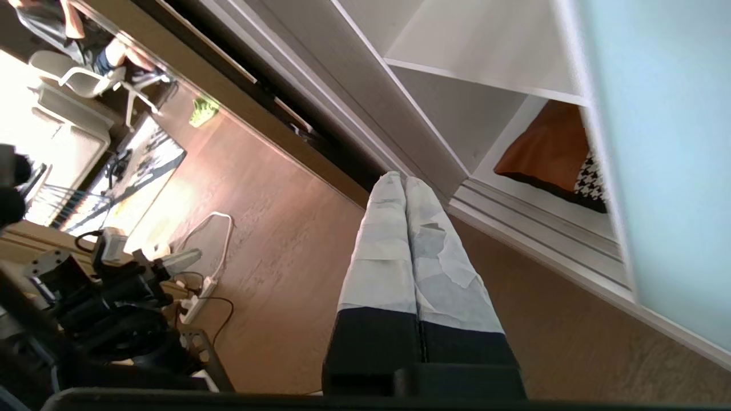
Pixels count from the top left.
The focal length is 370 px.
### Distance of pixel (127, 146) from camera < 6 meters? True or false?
True.

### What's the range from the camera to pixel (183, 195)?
2.23 meters.

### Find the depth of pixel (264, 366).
1.25 meters.

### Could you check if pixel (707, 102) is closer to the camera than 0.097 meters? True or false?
False.

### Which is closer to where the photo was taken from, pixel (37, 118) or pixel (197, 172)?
Pixel (197, 172).

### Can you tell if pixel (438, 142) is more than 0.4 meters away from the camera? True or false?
True.

